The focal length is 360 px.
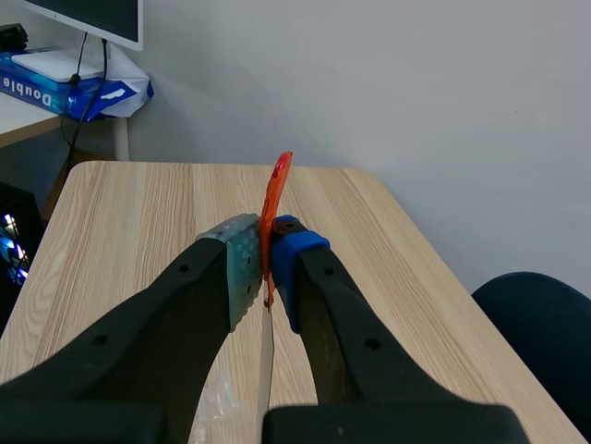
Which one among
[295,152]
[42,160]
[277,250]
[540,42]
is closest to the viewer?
[277,250]

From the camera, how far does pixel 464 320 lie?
1.639 ft

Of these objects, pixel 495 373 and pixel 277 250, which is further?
pixel 495 373

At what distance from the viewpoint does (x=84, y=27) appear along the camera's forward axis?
0.72 m

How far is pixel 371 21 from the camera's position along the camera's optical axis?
65.5cm

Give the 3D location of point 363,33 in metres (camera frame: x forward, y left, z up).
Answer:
(0.669, -0.116, 0.347)

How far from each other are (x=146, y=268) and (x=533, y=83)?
68.7 centimetres

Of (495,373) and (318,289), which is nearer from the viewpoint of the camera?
(318,289)

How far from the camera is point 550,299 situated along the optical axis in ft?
1.58

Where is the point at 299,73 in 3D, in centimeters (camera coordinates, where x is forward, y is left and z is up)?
(74.5, 0.4, 30.2)

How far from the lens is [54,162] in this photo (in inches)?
41.86

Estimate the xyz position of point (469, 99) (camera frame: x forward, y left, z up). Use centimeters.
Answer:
(66.0, -31.0, 22.2)

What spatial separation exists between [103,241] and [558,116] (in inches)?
30.07

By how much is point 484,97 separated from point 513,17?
0.424ft

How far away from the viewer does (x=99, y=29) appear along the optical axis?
2.321ft

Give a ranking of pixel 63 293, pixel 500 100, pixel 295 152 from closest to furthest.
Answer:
pixel 63 293 → pixel 500 100 → pixel 295 152

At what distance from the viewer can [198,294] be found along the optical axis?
0.09 metres

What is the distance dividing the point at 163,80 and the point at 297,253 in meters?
0.90

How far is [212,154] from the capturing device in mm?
921

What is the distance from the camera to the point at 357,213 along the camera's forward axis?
665mm

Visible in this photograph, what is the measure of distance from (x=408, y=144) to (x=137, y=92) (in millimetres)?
599

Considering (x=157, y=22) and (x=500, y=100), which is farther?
(x=157, y=22)

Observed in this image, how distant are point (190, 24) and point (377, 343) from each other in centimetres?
87.0
